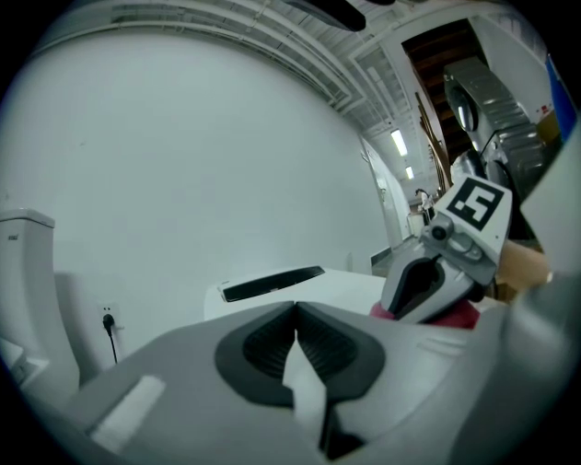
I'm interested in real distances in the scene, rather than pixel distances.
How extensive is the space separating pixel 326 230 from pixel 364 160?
5.492 ft

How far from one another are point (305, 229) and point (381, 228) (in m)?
1.41

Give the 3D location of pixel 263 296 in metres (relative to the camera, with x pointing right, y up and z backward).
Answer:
(-0.055, -0.133, -0.269)

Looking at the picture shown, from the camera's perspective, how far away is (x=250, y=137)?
66.5 centimetres

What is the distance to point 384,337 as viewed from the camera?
0.04 m

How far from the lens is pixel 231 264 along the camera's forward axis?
0.50 m

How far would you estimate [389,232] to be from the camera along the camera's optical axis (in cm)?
186.5

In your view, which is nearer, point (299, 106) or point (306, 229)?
point (306, 229)

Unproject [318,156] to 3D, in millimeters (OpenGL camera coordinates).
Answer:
(221, 611, -1029)

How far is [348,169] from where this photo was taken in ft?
4.41

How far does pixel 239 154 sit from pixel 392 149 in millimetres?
4212

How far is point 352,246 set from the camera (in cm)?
106.0

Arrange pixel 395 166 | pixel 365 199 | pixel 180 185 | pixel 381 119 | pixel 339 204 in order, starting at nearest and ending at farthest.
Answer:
pixel 180 185 → pixel 339 204 → pixel 365 199 → pixel 381 119 → pixel 395 166

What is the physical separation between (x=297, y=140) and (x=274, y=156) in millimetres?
325

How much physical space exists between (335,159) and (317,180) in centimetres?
49.4

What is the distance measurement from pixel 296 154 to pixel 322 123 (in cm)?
83.2

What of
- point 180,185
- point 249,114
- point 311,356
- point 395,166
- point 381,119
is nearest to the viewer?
point 311,356

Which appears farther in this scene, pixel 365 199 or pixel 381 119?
pixel 381 119

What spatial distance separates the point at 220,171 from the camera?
0.53 m

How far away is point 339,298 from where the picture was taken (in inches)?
9.94

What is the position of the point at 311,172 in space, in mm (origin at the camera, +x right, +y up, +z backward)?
(148, 422, -924)

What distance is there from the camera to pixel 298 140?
0.92m

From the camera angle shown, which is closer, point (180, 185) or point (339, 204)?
point (180, 185)
